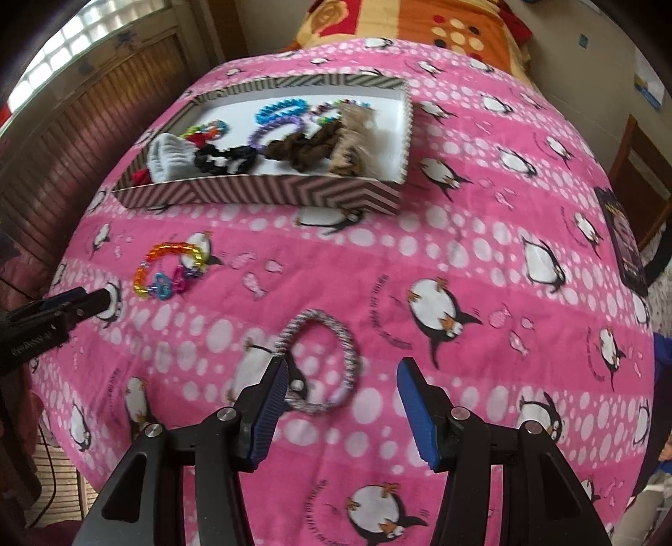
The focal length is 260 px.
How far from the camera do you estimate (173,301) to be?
17.8 cm

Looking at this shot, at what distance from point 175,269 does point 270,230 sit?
0.086 metres

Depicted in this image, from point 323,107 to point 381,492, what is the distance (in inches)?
14.90

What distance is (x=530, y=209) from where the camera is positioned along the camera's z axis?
19.1 cm

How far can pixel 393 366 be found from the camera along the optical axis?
5.93 inches

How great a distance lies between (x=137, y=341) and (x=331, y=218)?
0.192 m

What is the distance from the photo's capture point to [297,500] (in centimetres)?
12.1

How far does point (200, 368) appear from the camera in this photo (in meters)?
0.157

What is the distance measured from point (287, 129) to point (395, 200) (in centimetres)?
17.5

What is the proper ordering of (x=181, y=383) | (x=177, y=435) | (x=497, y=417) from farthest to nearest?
(x=181, y=383), (x=497, y=417), (x=177, y=435)

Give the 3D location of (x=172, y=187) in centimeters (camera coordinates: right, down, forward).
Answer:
(-15.3, -10.2, 18.9)

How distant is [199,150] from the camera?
0.198 meters

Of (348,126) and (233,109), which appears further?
(233,109)

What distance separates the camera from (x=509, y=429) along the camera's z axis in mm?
65

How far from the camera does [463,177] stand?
208 mm

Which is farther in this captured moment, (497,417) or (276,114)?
(276,114)

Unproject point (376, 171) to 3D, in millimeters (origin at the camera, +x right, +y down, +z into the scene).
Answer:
(30, -97, 182)
